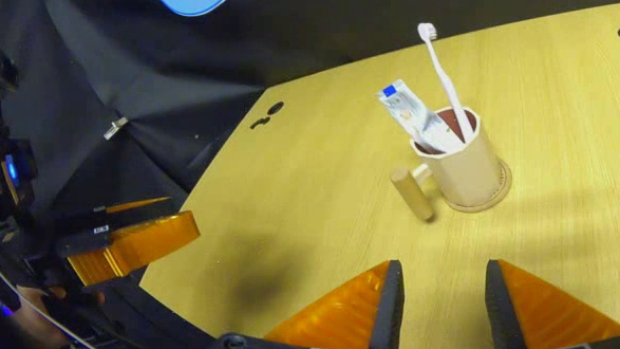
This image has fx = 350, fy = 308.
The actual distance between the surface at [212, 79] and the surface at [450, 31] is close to 0.700 meters.
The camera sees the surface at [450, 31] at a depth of 0.622 meters.
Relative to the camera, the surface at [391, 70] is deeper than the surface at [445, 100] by 0.173 meters.
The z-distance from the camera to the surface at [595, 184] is 0.267 meters.
